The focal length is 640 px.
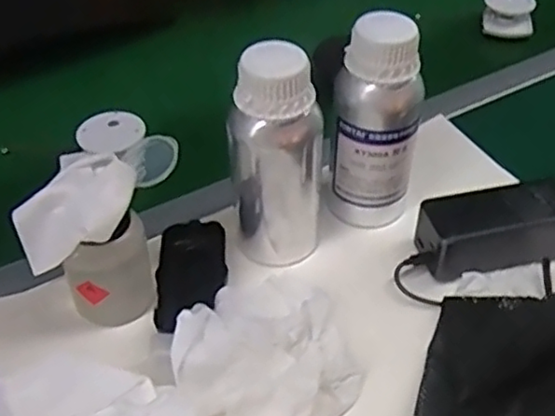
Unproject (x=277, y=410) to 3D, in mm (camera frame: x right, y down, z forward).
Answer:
(0, 131, 413)

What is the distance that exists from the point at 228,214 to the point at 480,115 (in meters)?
0.311

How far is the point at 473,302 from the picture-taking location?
490 mm

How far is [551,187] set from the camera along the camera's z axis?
54.1cm

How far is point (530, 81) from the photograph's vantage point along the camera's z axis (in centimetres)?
73.2

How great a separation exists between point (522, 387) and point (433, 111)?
34.2 cm

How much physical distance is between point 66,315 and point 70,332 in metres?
0.019

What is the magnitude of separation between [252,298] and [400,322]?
117 mm

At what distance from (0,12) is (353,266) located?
3.467 feet

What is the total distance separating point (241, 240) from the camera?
0.558m

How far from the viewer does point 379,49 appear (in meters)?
0.461

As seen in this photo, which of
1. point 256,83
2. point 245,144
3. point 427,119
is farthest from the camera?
point 427,119

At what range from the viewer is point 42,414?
395 mm

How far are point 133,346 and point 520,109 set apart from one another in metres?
0.491

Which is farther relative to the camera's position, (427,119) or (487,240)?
(427,119)

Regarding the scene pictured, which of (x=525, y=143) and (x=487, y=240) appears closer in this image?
(x=487, y=240)

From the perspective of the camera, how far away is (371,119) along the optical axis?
19.36 inches

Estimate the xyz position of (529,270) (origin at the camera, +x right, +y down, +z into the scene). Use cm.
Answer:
(21.2, 5.3, 52.8)

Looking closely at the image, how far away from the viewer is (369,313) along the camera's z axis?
19.73 inches

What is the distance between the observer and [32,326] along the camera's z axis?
1.615 feet

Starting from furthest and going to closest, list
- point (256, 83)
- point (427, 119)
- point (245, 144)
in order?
point (427, 119) > point (245, 144) > point (256, 83)

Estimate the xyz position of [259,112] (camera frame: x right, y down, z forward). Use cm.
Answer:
(-1.2, -6.6, 44.4)
